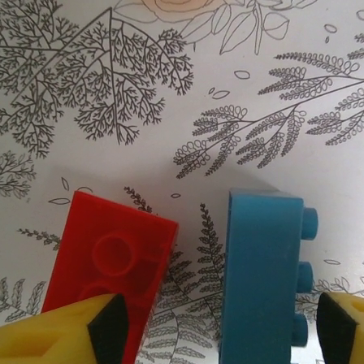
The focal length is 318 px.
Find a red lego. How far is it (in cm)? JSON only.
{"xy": [112, 264], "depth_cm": 9.6}
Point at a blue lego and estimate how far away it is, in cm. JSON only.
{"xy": [266, 281], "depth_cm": 9.1}
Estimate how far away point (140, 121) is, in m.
0.114
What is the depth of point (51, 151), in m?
0.115
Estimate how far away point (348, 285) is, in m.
0.116
